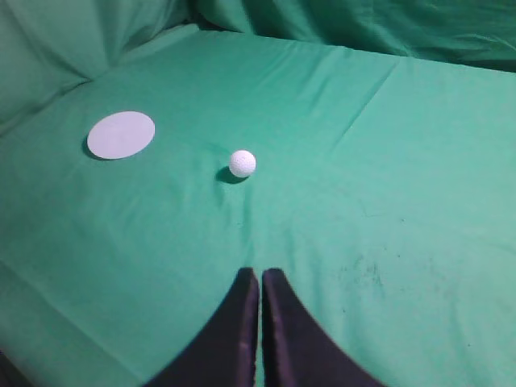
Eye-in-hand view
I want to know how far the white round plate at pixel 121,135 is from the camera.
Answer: 715 millimetres
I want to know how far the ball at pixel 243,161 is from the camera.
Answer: 562 millimetres
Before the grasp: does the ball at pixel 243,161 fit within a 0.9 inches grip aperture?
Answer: nope
